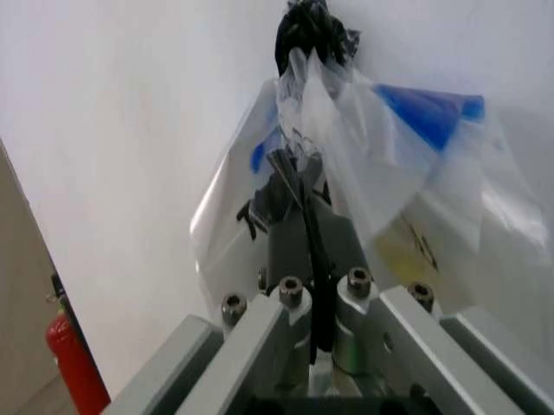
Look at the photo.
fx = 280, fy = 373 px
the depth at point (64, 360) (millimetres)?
758
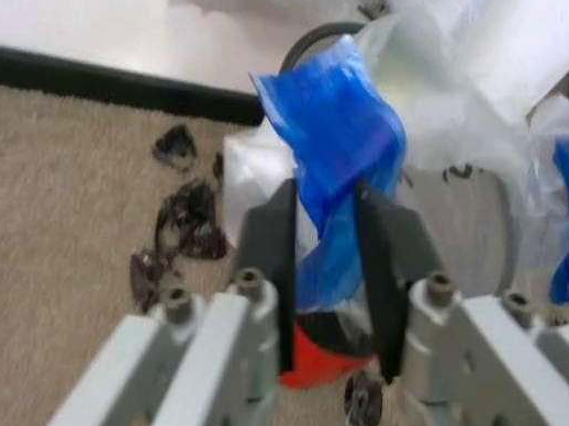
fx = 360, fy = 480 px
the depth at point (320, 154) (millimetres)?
140
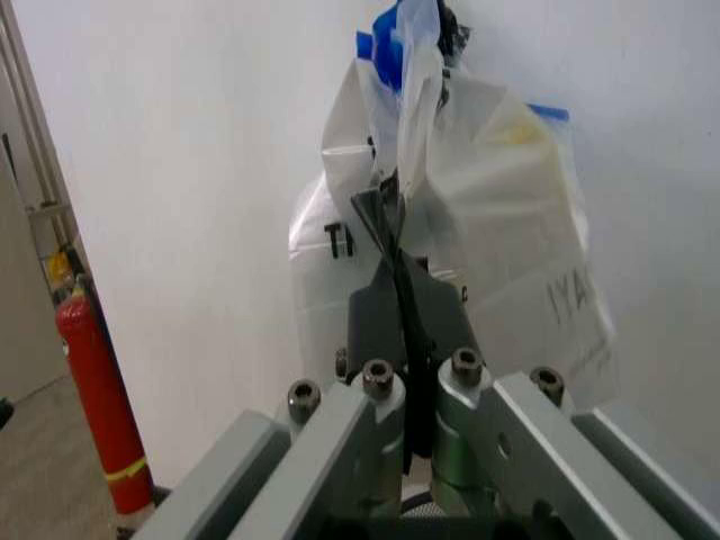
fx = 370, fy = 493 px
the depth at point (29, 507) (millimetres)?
993
